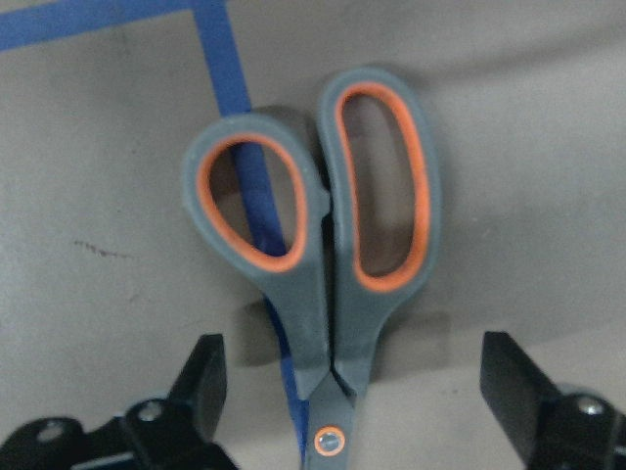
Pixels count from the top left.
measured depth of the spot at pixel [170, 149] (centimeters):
14.3
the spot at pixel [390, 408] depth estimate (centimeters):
16.4
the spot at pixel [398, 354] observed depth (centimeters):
16.0
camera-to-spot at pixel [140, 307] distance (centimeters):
15.1
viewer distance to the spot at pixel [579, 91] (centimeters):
14.9
